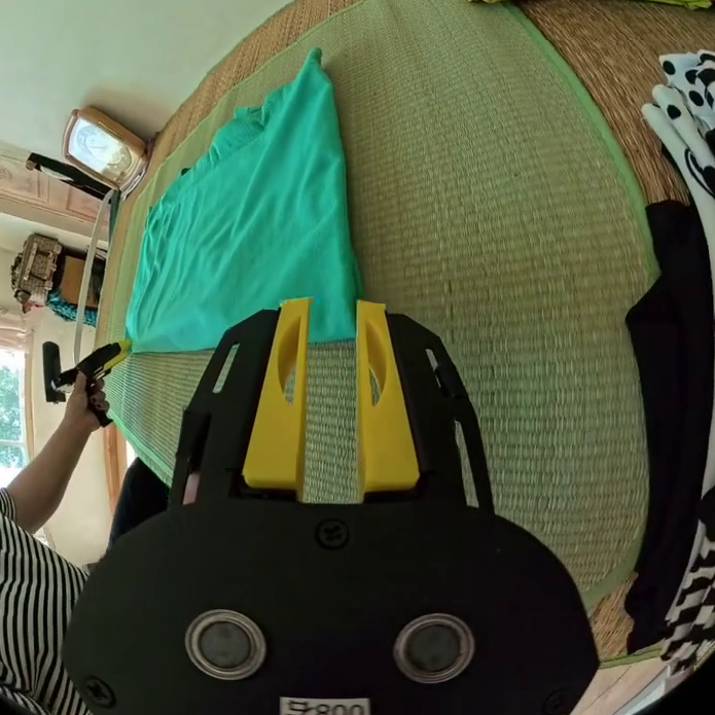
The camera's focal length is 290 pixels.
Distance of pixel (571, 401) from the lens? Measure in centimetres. Approximately 13.7 cm.
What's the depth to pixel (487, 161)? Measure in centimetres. About 16.0 cm.
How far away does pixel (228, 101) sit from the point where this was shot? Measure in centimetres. It's roughly 38.5 cm from the lens.
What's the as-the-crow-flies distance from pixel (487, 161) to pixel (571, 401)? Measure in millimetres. Around 165 mm.
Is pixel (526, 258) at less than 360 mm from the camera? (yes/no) Yes.
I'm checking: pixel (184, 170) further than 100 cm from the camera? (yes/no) No.
